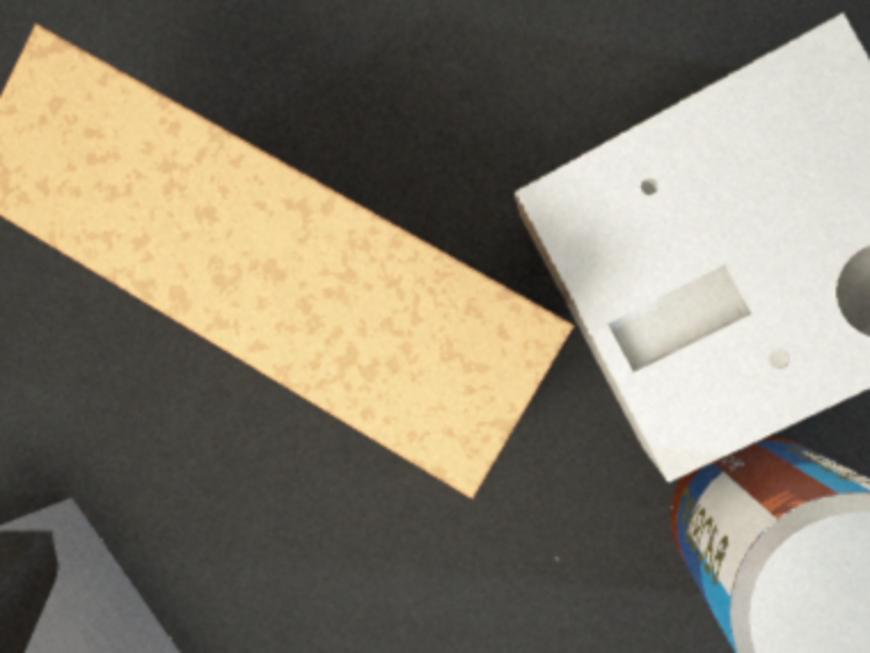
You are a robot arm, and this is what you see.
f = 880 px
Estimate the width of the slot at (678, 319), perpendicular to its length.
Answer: 18 mm
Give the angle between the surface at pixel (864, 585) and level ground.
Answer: 0°
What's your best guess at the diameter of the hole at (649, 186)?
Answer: 6 mm
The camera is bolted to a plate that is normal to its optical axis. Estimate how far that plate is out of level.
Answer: 7°
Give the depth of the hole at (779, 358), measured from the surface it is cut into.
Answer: 3 mm
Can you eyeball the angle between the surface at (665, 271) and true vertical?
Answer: 90°
